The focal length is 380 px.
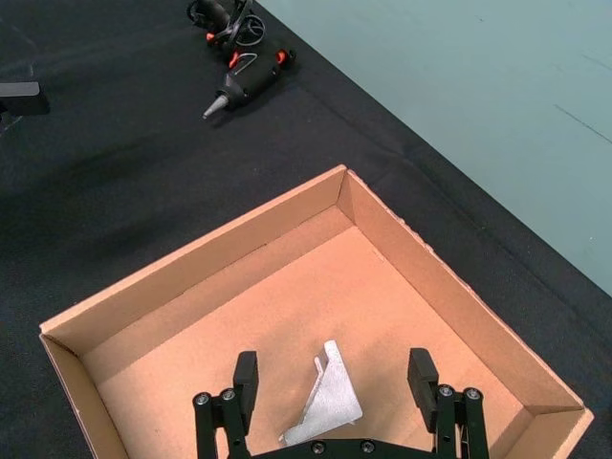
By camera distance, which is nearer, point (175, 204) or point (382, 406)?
point (382, 406)

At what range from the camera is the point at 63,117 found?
1.001 ft

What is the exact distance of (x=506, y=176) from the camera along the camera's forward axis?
0.60 meters

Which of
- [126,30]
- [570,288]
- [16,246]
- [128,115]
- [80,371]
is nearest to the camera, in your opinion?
[80,371]

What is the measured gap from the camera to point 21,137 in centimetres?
28.8

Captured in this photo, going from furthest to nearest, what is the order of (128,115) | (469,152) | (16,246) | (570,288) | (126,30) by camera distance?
(469,152)
(126,30)
(128,115)
(570,288)
(16,246)

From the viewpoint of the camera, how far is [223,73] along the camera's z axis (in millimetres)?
361

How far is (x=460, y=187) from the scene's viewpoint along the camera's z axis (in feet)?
1.04

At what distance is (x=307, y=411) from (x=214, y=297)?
9.5cm

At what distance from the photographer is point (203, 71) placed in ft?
1.18

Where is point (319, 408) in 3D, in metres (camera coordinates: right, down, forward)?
(0.007, 0.086, 0.181)

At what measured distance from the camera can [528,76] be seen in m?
0.50

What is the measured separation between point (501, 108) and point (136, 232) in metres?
0.53

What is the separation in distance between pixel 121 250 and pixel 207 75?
0.638ft

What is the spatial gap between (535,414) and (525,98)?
0.45 meters

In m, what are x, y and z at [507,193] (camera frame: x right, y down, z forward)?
(0.330, -0.060, 0.611)

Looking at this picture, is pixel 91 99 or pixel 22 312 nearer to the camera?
pixel 22 312

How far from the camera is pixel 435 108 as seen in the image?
25.27 inches

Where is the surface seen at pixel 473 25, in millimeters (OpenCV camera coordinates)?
(237, -289, 526)

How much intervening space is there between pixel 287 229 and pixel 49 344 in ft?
0.50

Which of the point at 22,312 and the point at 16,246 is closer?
the point at 22,312

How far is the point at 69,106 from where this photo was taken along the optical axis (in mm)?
311

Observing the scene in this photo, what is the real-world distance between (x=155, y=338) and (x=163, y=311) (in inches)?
0.68
